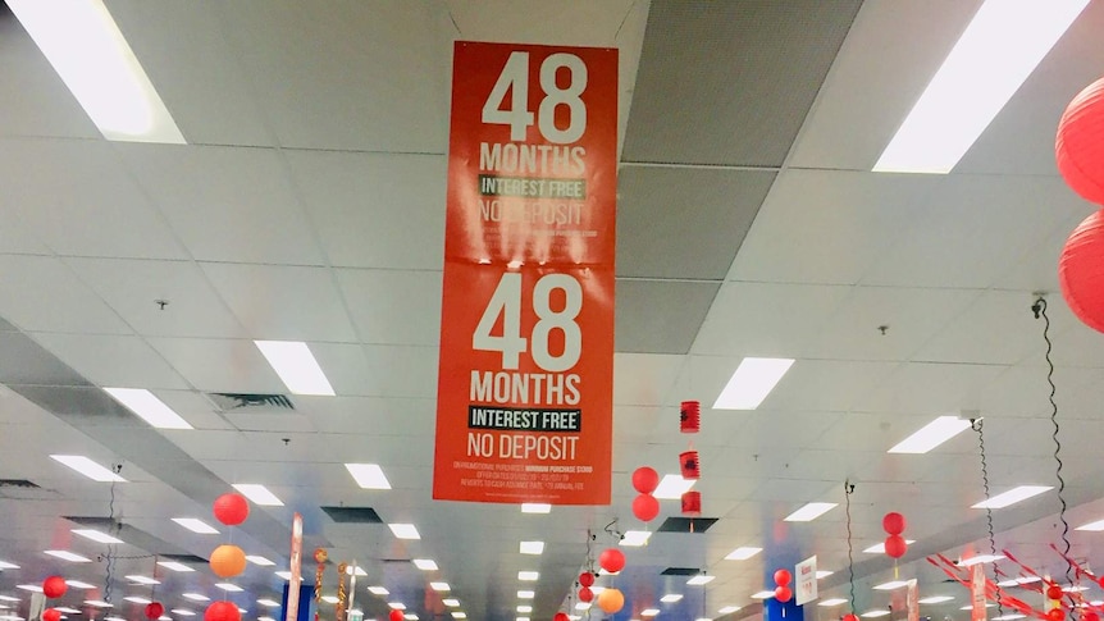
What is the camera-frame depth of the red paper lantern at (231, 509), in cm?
750.8
